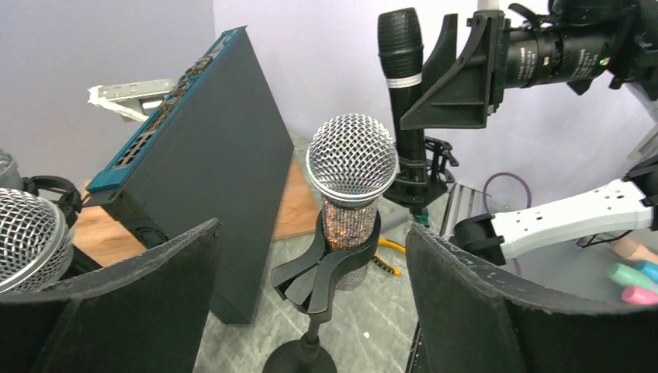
Query: Distance of the stand at (325, 260) from the gripper fingertips?
A: 4 in
B: 2 in
Result: A
Query: Could you estimate how far the microphone at (350, 155) is from the camera?
A: 7 in
B: 11 in
Result: A
